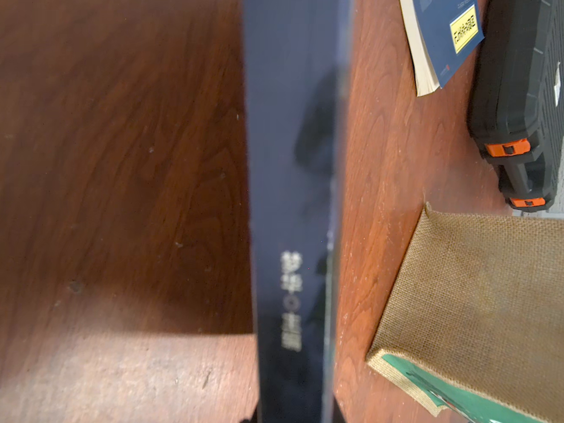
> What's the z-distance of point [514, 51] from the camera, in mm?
Point [514, 51] sits about 367 mm away.
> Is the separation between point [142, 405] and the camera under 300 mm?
Yes
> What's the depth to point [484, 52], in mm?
Roughly 399 mm.
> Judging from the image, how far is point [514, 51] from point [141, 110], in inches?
approx 18.1 in
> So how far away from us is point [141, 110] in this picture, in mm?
Close to 135 mm.
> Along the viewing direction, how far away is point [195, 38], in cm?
Looks like 14.8 cm.
